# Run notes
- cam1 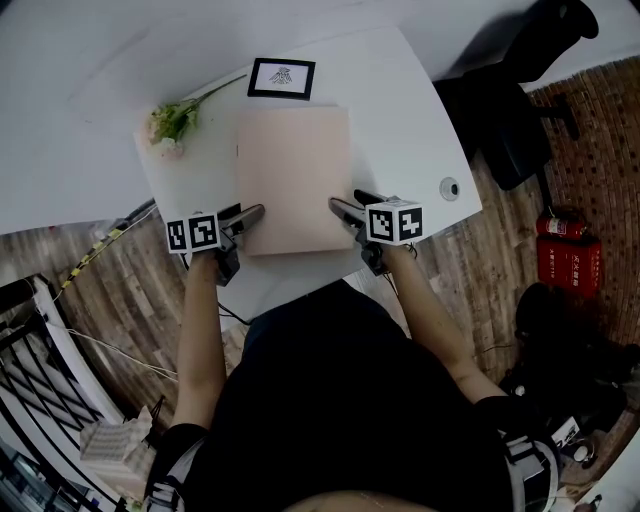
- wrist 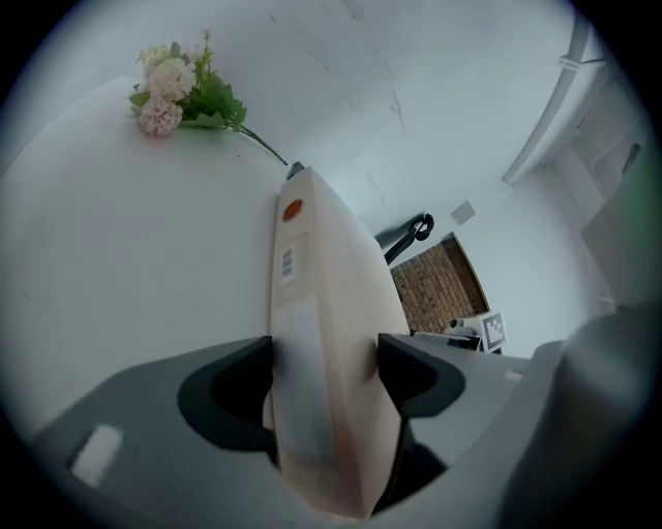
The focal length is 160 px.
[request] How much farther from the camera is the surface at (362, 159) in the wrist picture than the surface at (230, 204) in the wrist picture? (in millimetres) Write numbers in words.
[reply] two hundred fifty-nine millimetres
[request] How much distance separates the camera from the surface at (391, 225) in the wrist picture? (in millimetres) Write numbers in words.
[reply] nine hundred ninety-one millimetres
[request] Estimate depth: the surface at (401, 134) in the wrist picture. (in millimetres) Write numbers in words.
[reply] three hundred forty-three millimetres
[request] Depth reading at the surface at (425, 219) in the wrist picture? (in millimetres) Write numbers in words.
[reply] nine hundred eighty-seven millimetres
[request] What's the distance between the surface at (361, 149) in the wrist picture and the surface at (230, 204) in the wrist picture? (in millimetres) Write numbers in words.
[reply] three hundred eighty millimetres
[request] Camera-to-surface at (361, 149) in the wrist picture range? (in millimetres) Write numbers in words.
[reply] three hundred sixty millimetres
